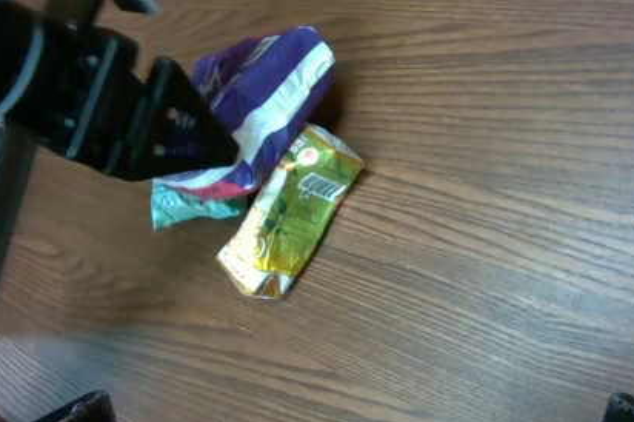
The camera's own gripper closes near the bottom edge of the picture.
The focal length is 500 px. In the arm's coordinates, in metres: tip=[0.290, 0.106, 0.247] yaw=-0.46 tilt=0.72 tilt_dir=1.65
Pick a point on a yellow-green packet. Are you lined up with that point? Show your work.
Yellow-green packet: at (262, 259)
Spot straight below the gripper: (519, 352)
Gap right in the picture ≈ -0.174 m
Gap up in the picture ≈ 0.063 m
Picture right, in the arm's axes = (cos(yaw), sin(yaw)) = (cos(-0.46), sin(-0.46)) = (0.896, -0.444)
Picture up, in the arm's axes = (-sin(yaw), cos(yaw)) = (0.444, 0.896)
Move = gap right × picture right + gap up × picture up = -0.174 × (0.896, -0.444) + 0.063 × (0.444, 0.896) = (-0.128, 0.134) m
New position = tip + move = (0.290, 0.106) + (-0.128, 0.134) = (0.162, 0.240) m
Length of the move = √((-0.128)² + 0.134²) = 0.185 m
Lined up (within 0.02 m)? 0.185 ≥ 0.02, so no
